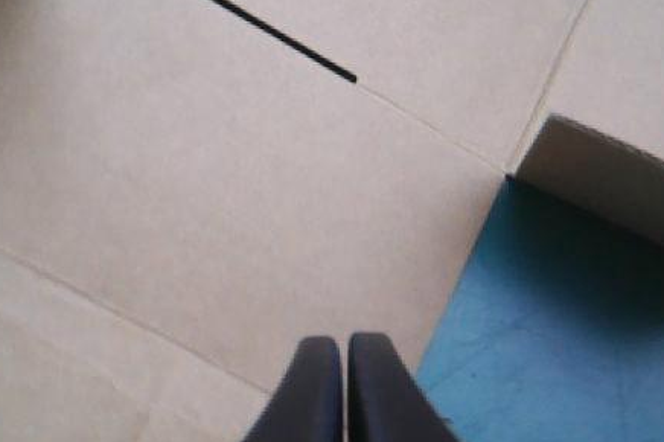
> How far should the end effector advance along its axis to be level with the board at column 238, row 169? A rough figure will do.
15 centimetres
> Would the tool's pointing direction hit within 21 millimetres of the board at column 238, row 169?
no
